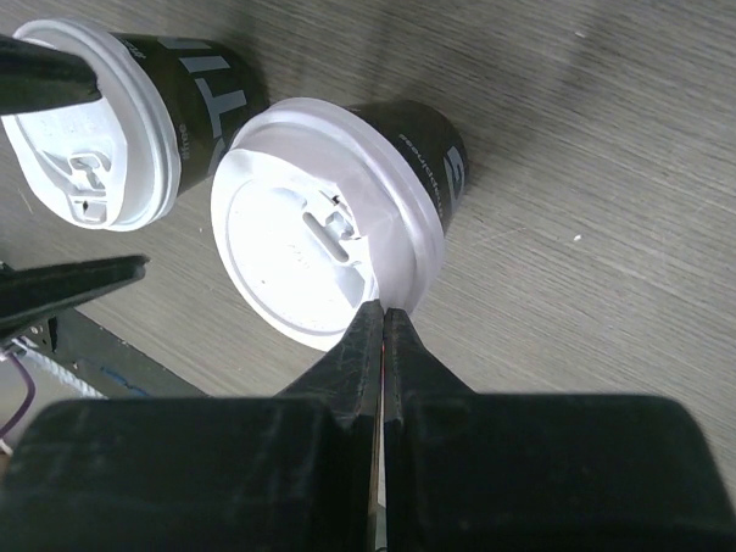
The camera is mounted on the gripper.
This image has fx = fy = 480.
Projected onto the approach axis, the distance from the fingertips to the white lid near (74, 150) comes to 0.085m.
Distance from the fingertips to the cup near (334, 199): 0.041m.
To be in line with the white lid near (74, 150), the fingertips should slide 0.135m to the left.
